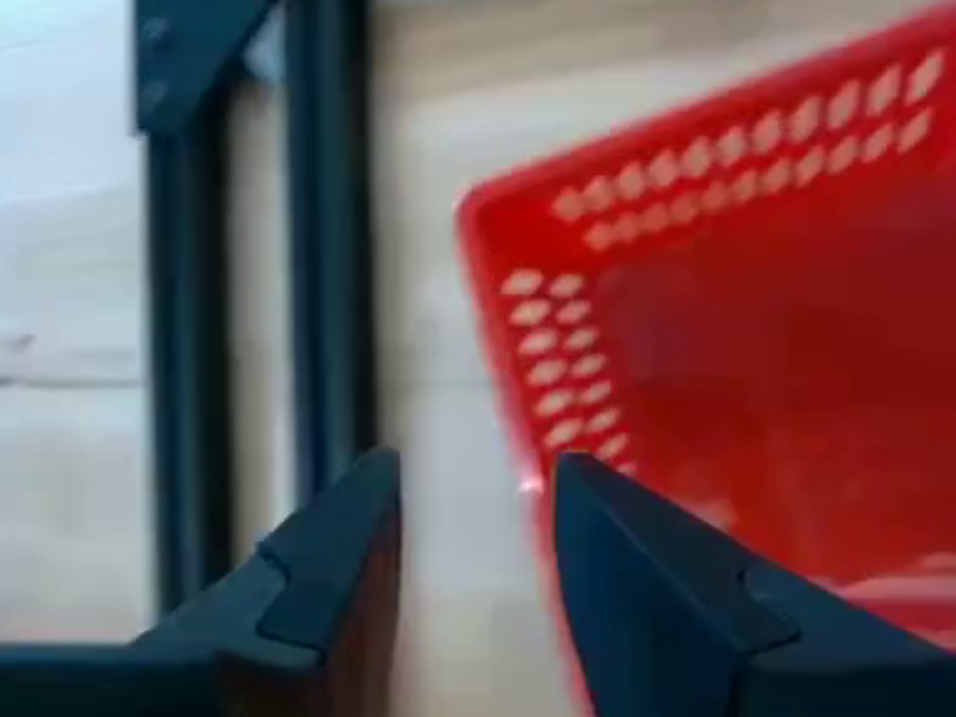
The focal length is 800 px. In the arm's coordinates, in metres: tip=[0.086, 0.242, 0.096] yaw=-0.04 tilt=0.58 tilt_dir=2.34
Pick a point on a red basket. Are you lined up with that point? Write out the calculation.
Red basket: at (838, 305)
Spot straight below the gripper: (640, 437)
Offset right in the picture ≈ 0.047 m
Offset up in the picture ≈ 0.033 m
Picture right, in the arm's axes = (cos(yaw), sin(yaw)) = (cos(-0.04), sin(-0.04)) = (0.999, -0.040)
Picture up, in the arm's axes = (-sin(yaw), cos(yaw)) = (0.040, 0.999)
Move = offset right × picture right + offset up × picture up = 0.047 × (0.999, -0.040) + 0.033 × (0.040, 0.999) = (0.048, 0.031) m
Goal = tip + move = (0.086, 0.242) + (0.048, 0.031) = (0.134, 0.273) m
Length of the move = √(0.048² + 0.031²) = 0.057 m
Lined up (within 0.02 m)? 0.057 ≥ 0.02, so no
